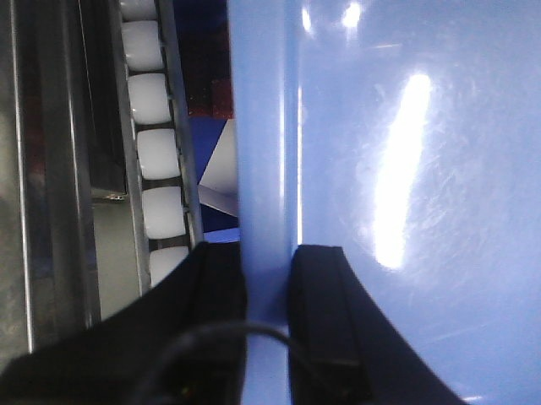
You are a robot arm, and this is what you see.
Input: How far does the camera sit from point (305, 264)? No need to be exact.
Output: About 10 centimetres.
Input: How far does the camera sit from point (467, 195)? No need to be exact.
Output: About 16 centimetres.
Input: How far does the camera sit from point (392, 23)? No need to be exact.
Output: About 15 centimetres.
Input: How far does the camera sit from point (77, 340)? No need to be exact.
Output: About 7 centimetres.
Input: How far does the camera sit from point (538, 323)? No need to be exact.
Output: About 17 centimetres.
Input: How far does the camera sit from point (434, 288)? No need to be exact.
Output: About 17 centimetres.
